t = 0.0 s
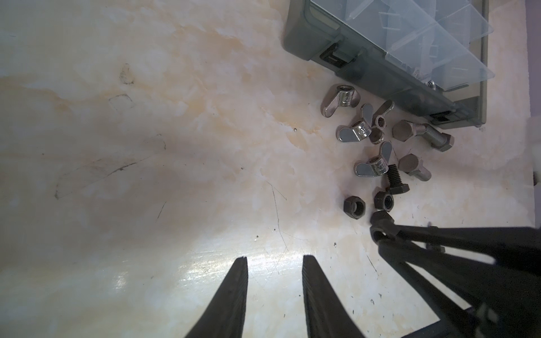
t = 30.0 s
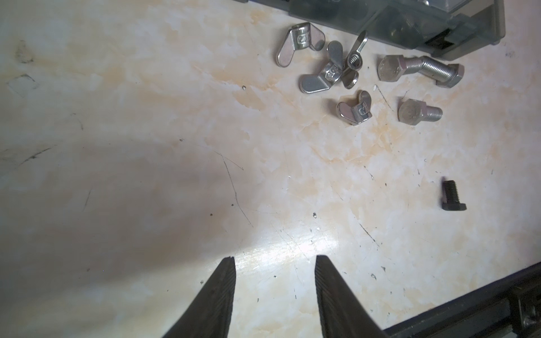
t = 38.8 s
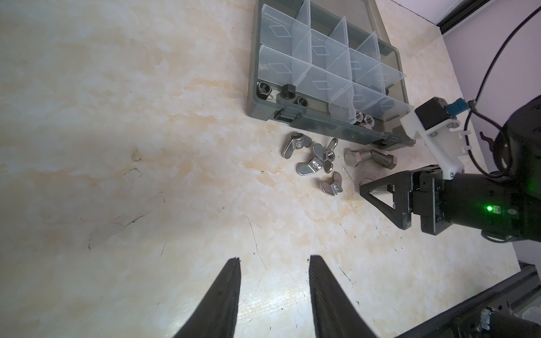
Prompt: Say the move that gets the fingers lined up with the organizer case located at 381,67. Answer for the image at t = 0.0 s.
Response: right 10.6 cm and up 8.3 cm

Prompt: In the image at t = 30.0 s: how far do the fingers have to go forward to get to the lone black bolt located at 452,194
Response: 11.7 cm

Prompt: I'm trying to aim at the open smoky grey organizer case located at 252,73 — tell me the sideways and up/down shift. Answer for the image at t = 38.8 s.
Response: left 2.3 cm and up 7.6 cm

